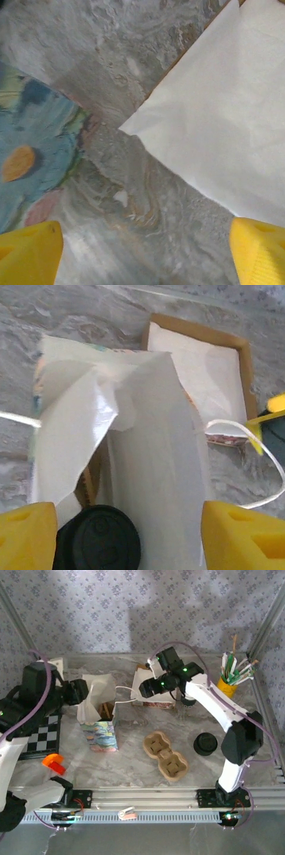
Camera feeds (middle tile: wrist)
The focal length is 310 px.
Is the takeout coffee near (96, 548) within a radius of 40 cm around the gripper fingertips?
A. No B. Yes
B.
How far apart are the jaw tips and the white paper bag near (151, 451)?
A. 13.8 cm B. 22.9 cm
B.
